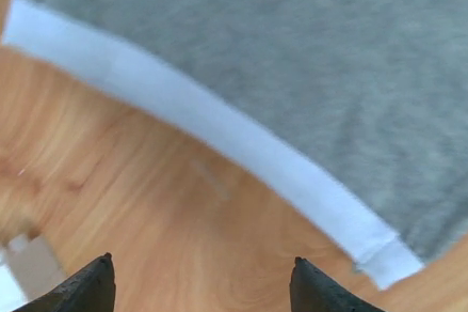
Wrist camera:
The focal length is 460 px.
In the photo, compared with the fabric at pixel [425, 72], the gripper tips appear lower.
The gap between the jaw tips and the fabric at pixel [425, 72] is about 10.7 cm.
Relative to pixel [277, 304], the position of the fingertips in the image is higher.
